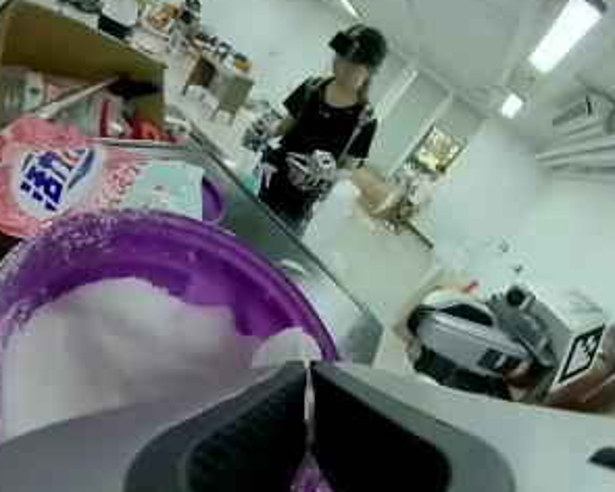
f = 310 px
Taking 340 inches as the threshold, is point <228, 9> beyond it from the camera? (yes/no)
No

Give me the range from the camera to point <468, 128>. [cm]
Point <468, 128> sits about 449.7 centimeters away.

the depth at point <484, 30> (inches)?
Estimated at 96.5 inches.

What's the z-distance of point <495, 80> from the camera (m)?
Somewhere near 3.278 meters.

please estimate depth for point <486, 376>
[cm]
Close to 25.2 centimeters.

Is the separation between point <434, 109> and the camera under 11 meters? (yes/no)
Yes

